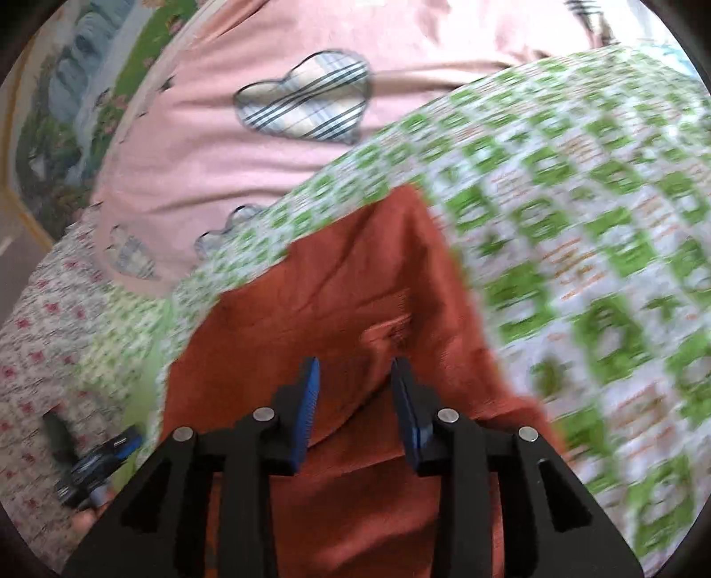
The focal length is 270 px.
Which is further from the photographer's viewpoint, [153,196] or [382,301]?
[153,196]

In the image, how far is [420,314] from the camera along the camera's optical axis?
0.165 m

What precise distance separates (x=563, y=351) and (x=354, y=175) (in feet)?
1.035

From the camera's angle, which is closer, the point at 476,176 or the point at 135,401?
the point at 476,176

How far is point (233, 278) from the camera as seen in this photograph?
0.416 metres

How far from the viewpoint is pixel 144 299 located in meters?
0.631

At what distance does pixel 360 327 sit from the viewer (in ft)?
0.672

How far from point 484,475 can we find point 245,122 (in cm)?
46.5

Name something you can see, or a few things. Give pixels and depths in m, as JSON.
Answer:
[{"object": "green-checked cloth", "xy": [578, 222], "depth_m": 0.124}, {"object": "pink heart-patterned sheet", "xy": [200, 169], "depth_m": 0.382}]

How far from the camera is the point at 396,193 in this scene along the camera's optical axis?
228mm

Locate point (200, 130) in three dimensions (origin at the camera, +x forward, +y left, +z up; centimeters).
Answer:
(33.4, 24.6, 26.2)

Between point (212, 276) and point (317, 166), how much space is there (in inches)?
11.01

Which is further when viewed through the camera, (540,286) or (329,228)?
(329,228)

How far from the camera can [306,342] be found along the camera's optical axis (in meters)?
0.240

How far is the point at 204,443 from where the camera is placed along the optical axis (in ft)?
0.211

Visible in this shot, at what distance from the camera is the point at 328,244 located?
281 millimetres

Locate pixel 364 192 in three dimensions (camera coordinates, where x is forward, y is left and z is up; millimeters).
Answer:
(297, -14, 114)

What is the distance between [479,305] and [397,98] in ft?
1.094
